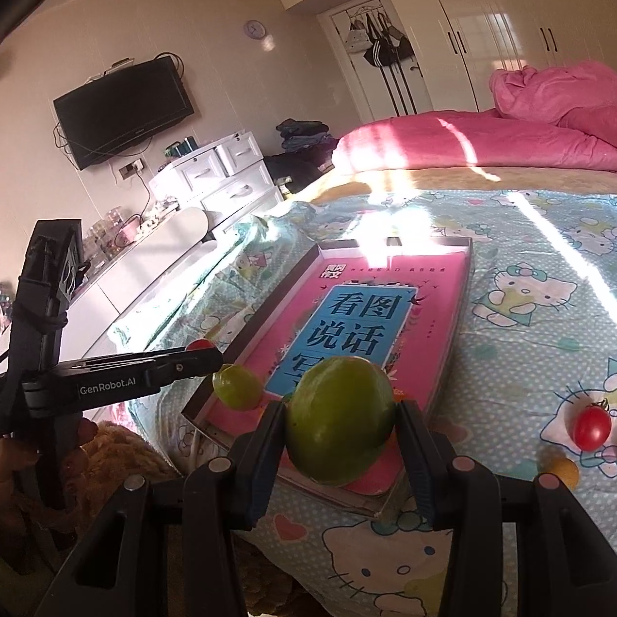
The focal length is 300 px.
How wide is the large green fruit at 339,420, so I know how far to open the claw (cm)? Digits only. 5.0
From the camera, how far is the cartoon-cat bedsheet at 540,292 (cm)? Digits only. 26.4
